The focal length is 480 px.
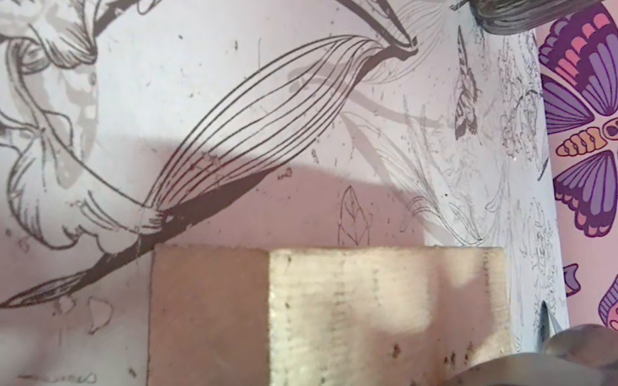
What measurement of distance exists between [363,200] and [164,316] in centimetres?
13.1

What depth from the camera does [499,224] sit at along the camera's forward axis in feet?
1.48

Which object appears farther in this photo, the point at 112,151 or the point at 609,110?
the point at 609,110

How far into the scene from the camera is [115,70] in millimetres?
117

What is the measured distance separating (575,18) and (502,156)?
0.35 meters

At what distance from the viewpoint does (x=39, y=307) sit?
0.10 metres

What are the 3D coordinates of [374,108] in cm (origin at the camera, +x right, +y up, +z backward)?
(3.1, 4.1, -25.2)

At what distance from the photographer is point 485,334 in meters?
0.23

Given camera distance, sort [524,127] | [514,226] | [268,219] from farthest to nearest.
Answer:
[524,127] > [514,226] > [268,219]

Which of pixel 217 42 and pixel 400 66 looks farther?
pixel 400 66

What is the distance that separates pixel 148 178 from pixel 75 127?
25 mm

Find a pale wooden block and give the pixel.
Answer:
(358,317)

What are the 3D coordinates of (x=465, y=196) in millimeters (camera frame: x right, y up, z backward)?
(108, -1, -373)

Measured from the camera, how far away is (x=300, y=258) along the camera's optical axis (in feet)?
0.38

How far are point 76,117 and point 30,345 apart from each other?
4.9cm

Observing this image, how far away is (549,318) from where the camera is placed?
0.58 m

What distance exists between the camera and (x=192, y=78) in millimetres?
141

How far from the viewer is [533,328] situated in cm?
52.1
